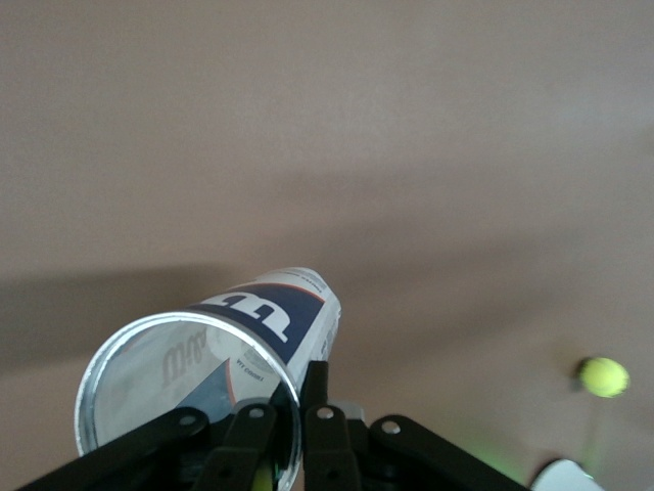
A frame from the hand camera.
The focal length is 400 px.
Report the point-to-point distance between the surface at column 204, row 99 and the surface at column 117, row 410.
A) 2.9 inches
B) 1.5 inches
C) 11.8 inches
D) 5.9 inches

C

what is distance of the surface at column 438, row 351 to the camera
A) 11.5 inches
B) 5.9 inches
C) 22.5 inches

C

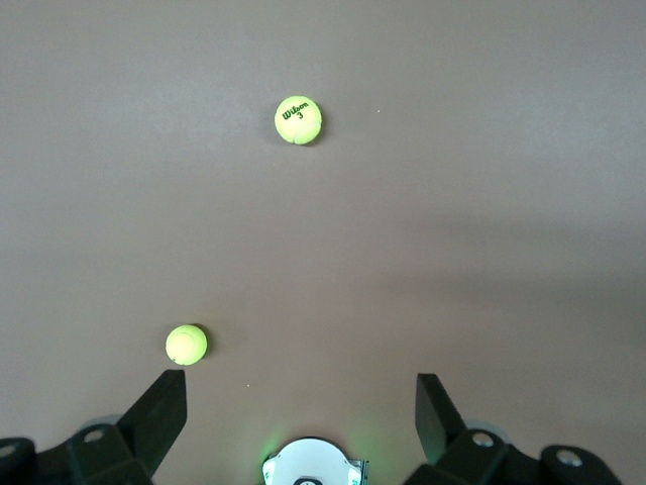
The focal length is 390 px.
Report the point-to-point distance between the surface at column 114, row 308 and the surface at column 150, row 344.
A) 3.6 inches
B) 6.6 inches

A

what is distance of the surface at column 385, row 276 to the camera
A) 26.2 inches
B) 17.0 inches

A

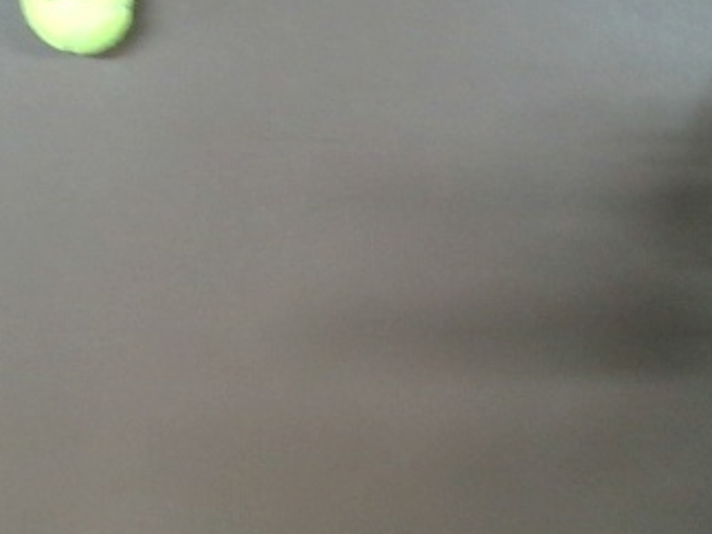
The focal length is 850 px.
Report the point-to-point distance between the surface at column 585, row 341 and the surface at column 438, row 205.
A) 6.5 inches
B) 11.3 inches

A

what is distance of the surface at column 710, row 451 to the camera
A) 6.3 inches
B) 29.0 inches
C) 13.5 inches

B

